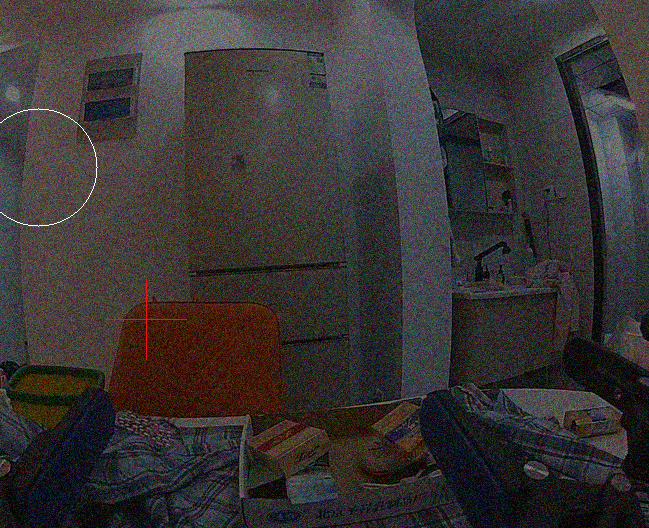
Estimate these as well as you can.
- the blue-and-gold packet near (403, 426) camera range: 35.3 cm.
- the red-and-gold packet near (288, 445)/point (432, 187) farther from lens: Point (432, 187).
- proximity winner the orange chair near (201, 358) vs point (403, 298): The orange chair near (201, 358).
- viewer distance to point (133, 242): 148.2 cm.
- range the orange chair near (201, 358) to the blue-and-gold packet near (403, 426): 39.6 cm.
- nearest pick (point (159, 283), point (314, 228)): Point (314, 228).
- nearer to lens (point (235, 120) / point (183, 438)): Point (183, 438).
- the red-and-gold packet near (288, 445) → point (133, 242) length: 146.2 cm.
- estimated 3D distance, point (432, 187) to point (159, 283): 124.8 cm.
